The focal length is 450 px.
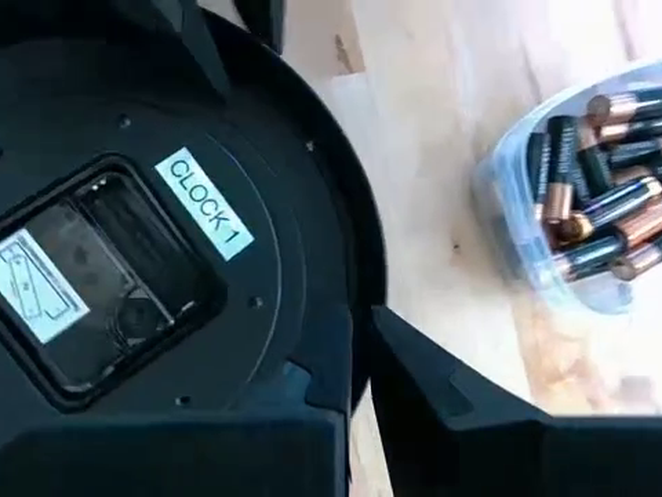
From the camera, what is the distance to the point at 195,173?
14.9cm

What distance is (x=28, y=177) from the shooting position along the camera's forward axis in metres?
0.141

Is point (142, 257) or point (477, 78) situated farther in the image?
point (477, 78)

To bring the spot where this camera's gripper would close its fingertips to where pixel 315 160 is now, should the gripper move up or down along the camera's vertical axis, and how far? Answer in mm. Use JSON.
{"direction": "up", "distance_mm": 49}

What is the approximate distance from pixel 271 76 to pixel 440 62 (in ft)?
0.346

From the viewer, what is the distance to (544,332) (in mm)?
225

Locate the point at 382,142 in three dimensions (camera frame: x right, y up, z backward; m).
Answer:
(0.024, 0.050, -0.212)

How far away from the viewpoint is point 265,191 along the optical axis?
0.504 feet

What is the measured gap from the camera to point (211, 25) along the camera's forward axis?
0.146 m

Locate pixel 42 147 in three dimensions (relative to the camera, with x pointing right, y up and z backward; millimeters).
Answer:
(-93, 33, -142)

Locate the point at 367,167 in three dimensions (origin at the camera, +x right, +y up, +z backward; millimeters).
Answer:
(17, 37, -209)

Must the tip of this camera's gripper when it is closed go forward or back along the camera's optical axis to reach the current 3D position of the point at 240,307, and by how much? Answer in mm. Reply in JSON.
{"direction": "forward", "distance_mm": 39}

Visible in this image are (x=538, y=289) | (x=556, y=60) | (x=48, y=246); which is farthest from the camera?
(x=556, y=60)

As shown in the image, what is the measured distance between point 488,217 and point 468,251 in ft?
0.069

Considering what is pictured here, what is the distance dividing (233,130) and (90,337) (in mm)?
82

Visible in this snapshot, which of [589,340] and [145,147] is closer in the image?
[145,147]

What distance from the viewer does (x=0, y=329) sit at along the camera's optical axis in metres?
0.136

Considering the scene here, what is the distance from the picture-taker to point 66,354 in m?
0.138

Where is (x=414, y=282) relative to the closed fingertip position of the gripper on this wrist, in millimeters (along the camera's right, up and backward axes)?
(29, 3, -100)

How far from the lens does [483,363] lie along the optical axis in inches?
8.46

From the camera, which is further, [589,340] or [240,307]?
[589,340]

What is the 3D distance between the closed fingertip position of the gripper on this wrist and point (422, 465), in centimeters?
4.9

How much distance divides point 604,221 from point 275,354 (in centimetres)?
16.0

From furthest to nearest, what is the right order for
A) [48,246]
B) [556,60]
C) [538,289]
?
1. [556,60]
2. [538,289]
3. [48,246]

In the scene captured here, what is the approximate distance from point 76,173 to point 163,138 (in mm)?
30

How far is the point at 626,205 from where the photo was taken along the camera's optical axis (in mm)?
207

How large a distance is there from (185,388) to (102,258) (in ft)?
0.163
